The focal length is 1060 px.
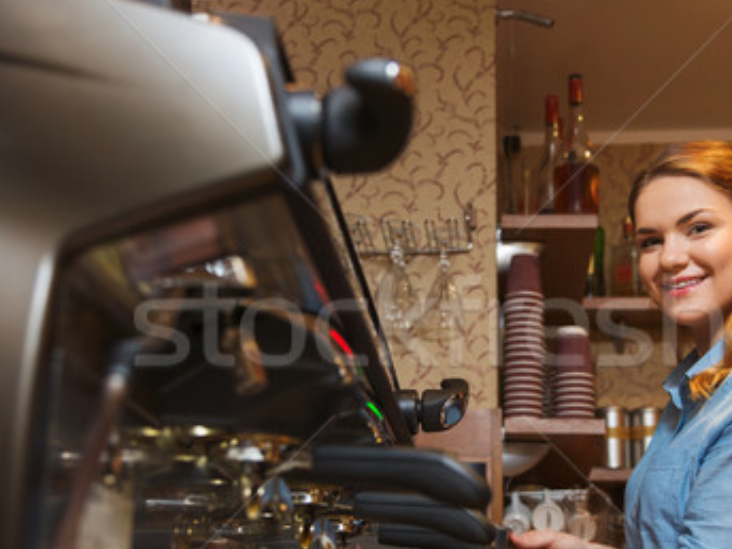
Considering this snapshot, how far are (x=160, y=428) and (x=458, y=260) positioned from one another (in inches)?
74.4

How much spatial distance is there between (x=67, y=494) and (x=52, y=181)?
122mm

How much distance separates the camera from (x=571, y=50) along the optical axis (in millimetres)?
2870

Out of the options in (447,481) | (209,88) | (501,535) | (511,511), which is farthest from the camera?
(511,511)

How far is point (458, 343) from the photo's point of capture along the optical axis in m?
2.34

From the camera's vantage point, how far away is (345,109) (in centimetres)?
42

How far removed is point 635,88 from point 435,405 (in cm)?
217

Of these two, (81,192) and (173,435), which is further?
(173,435)

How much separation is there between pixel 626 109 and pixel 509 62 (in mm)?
488

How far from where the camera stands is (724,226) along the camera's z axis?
4.16 ft

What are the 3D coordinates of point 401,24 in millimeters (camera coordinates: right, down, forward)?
(86, -597, 2558)

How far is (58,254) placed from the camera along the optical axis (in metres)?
0.42

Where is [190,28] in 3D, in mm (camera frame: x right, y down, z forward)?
(-67, -95, 418)

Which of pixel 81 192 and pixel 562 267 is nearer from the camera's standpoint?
pixel 81 192

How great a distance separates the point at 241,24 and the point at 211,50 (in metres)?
0.10

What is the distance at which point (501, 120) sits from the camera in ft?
10.6

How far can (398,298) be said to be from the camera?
2.33m

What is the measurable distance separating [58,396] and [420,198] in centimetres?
206

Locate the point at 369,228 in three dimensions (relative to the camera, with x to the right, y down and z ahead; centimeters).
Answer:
(1, -10, 243)

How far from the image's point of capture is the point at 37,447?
406 millimetres

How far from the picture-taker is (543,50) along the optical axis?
287cm

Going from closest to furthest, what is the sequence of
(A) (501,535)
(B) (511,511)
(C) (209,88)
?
(C) (209,88) → (A) (501,535) → (B) (511,511)

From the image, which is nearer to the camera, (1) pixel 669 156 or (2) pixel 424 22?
(1) pixel 669 156
